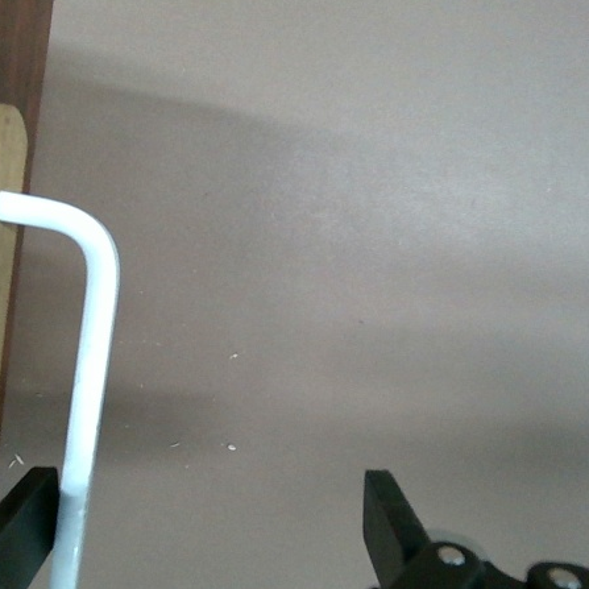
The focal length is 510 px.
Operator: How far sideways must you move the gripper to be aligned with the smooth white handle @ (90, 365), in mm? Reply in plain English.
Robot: The left/right gap between the gripper fingers and the smooth white handle @ (90, 365) measures 28 mm to the left.
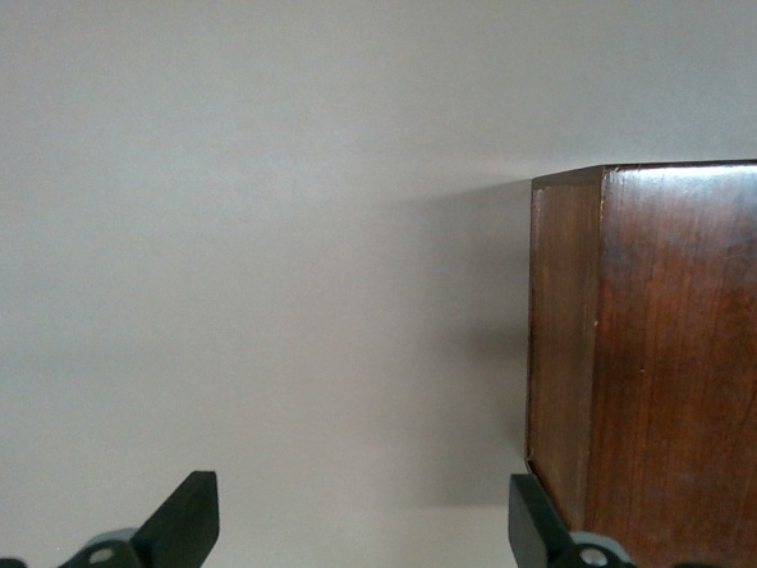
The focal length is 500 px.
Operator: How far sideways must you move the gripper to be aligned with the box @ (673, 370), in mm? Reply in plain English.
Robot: The left/right gap between the gripper fingers and the box @ (673, 370) measures 224 mm to the right.
